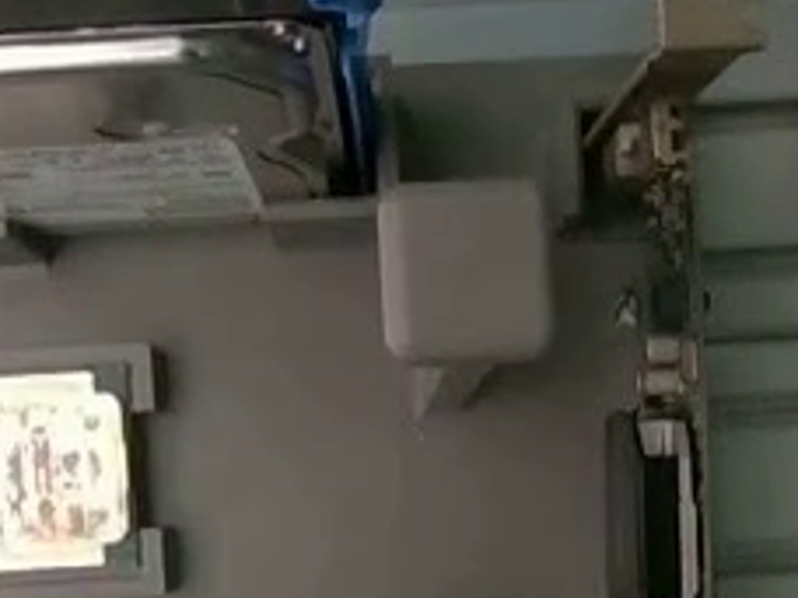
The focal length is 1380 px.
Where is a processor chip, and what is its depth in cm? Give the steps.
Location: (40, 456)
Edges: (35, 377), (47, 569)
Size in pixels = sqrt((47 - 35)^2 + (569 - 377)^2) = 192 px
Real size ≈ 4.9 cm
Distance = focal length * real size / size in pixels = 1380 * 4.9 / 192 = 35.2 cm
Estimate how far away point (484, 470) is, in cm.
36.1
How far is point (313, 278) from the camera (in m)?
0.359
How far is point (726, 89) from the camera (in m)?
0.371
